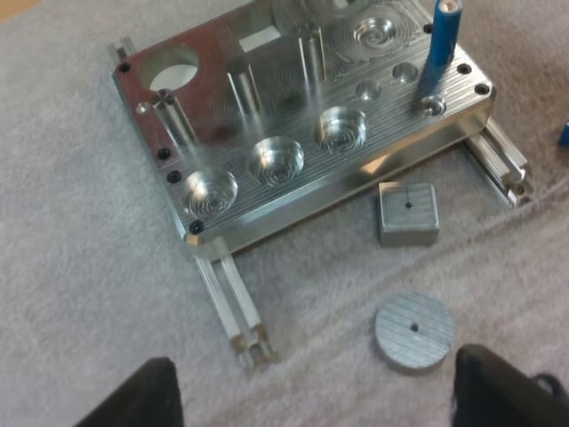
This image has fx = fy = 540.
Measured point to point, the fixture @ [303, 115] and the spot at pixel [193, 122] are 8.2 centimeters apart.
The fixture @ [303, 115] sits 39.6 centimeters from the camera.
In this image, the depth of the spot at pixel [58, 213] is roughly 45.1 centimeters.
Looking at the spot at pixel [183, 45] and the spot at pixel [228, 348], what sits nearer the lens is the spot at pixel [228, 348].
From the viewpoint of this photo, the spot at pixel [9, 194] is 46.5 centimeters away.
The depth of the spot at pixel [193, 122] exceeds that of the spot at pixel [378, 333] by 5.6 centimeters.
